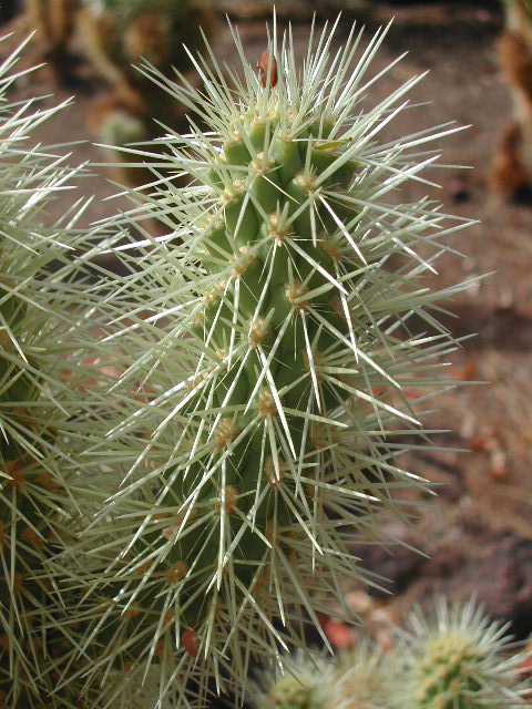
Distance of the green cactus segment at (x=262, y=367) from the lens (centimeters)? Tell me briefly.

Estimated at 30.6 cm.

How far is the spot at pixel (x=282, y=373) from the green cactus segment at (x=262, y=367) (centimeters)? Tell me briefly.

Estimated: 0.5 cm.

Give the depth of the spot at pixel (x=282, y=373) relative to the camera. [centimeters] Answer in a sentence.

I'd estimate 30.8 cm.

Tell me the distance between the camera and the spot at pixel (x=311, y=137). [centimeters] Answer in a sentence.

It's roughly 29.6 cm from the lens.

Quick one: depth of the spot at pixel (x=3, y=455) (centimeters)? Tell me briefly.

Estimated at 32.4 cm.

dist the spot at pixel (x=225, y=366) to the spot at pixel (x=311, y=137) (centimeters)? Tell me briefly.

Looks like 5.7 cm.

